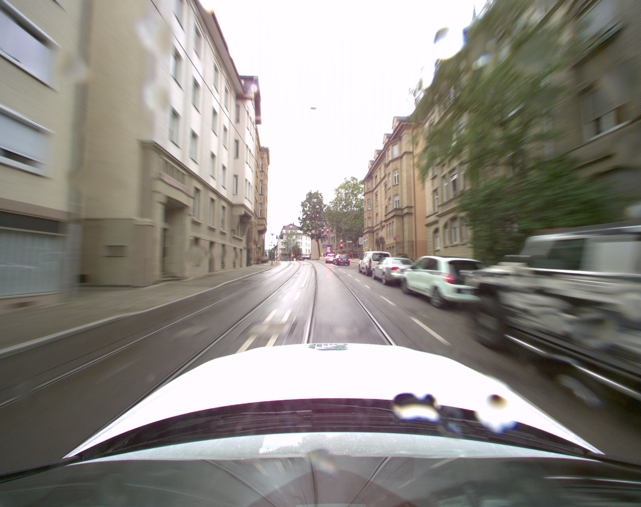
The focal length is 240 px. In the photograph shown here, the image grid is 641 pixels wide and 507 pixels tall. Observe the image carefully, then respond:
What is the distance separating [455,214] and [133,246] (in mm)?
13863

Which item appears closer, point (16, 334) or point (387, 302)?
point (16, 334)

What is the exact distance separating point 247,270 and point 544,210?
18834 mm

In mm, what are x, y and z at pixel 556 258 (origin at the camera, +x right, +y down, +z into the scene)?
(2967, 85, 3072)

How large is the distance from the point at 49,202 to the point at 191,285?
5415 millimetres

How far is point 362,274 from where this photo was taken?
17.4 m

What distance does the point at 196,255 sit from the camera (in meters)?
15.5

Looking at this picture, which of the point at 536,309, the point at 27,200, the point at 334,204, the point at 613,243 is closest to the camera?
the point at 613,243

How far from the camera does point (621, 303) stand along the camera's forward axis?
230 centimetres

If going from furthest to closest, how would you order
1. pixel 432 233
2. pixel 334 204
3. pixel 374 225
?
pixel 334 204, pixel 374 225, pixel 432 233

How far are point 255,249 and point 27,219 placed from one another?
26202 mm

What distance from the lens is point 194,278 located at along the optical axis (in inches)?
550

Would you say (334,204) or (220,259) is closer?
(220,259)

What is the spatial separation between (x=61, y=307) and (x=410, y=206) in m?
28.9

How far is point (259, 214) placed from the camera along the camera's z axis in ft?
117

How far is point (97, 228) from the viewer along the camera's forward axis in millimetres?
10835

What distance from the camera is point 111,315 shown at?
5.79 metres

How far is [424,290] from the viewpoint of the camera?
7893 mm

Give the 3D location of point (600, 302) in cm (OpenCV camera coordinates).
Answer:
(280, 50, 244)

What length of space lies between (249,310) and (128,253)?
27.3 ft

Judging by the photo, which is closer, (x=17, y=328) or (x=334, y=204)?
(x=17, y=328)

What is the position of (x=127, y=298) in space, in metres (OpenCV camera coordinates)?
(-6.70, 1.55, 8.16)

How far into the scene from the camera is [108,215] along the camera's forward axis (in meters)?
11.0
